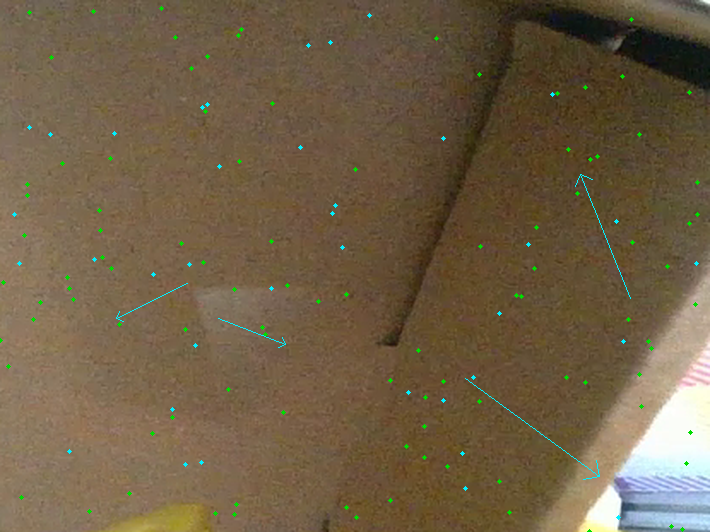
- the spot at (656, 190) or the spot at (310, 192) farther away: the spot at (310, 192)
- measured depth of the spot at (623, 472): 25.2 in
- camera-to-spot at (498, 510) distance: 3.1 in
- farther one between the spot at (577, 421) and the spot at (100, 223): the spot at (100, 223)
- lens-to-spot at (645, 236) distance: 2.5 in
